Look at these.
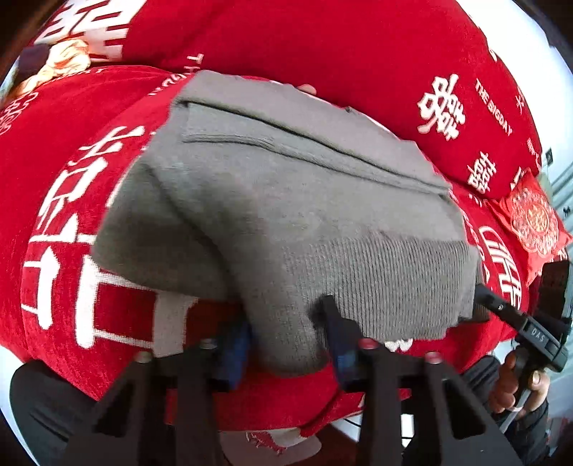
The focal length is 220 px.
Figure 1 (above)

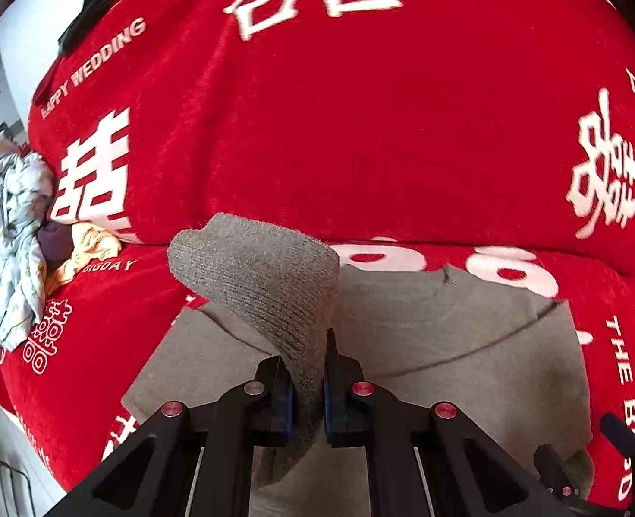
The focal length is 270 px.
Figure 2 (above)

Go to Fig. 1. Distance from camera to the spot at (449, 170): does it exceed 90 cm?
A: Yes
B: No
B
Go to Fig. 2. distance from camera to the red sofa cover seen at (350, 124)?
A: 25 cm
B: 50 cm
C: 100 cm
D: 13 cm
A
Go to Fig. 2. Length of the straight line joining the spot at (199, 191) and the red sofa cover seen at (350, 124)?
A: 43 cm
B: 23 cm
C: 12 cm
B
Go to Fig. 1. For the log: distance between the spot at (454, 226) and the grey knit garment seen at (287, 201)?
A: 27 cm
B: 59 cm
A
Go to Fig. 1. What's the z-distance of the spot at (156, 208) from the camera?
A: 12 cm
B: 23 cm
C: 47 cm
A
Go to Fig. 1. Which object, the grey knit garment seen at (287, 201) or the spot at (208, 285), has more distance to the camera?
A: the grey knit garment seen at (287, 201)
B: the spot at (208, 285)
A
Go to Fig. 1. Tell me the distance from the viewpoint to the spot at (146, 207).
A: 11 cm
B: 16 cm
A
